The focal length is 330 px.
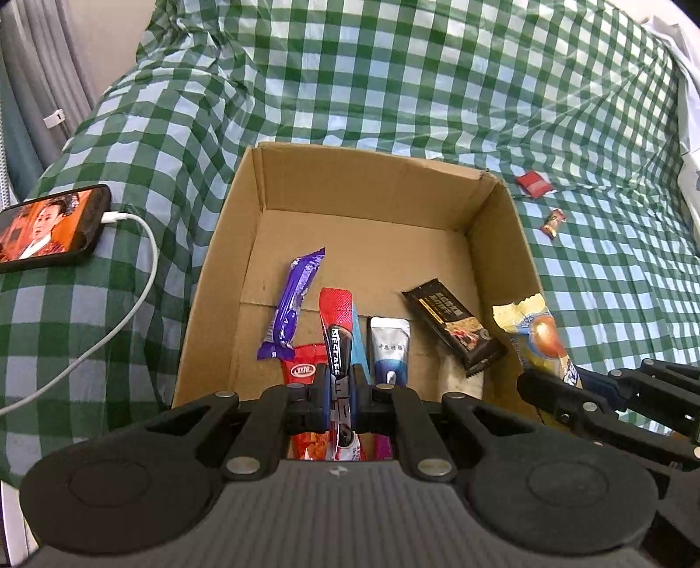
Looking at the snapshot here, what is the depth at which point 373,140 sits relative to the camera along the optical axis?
0.503 m

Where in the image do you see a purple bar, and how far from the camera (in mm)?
(293, 314), 301 mm

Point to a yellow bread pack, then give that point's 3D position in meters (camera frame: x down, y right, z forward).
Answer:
(540, 336), at (0.023, 0.101, 0.140)

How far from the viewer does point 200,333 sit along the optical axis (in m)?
0.223

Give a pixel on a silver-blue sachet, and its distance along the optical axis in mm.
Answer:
(390, 349), 309 mm

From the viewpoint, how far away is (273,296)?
334mm

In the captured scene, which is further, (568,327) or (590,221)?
(590,221)

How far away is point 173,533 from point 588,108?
850 mm

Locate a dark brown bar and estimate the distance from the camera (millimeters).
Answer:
(455,327), 296 millimeters

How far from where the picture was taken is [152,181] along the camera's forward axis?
0.277 metres

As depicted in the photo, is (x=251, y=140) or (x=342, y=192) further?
(x=251, y=140)

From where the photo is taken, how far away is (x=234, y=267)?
0.983 feet

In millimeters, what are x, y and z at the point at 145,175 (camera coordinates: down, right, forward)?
(-117, -198, 271)

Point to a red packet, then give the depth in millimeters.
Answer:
(532,183), 501 millimeters

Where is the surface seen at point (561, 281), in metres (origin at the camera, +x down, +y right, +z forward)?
(-0.016, 0.338, 0.413)

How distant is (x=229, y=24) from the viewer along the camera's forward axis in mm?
384

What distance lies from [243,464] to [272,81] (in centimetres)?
58.4

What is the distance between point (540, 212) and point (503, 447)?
547 mm

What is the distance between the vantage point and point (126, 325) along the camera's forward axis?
0.222 meters

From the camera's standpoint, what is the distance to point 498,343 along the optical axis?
0.285 m

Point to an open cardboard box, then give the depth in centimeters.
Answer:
(499, 227), 32.2 centimeters

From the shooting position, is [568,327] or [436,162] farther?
[568,327]

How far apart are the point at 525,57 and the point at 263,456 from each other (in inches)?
28.03
